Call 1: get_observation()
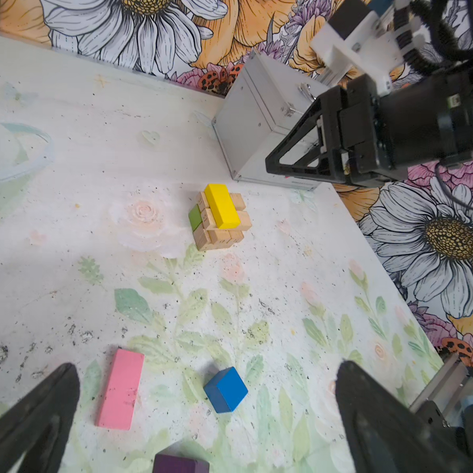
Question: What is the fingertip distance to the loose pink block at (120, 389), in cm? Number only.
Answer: 19.8

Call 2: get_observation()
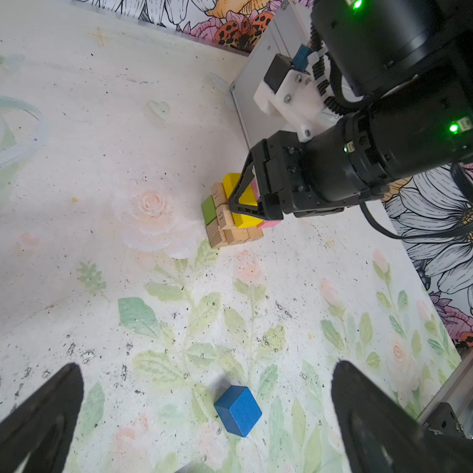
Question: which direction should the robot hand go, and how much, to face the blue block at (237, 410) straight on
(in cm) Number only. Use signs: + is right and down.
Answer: [2.9, 17.9]

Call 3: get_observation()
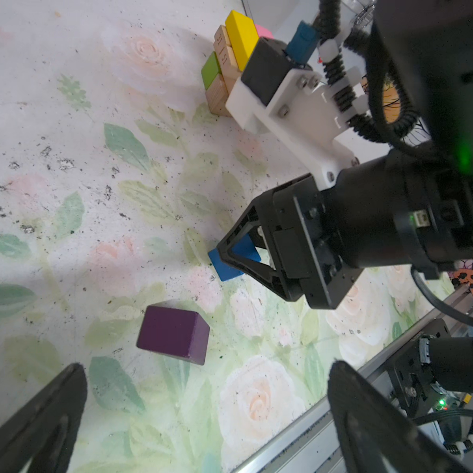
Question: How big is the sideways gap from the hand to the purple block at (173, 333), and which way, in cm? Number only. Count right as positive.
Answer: -2.5

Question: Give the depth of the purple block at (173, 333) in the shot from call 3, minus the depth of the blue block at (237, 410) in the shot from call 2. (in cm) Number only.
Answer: -7.0

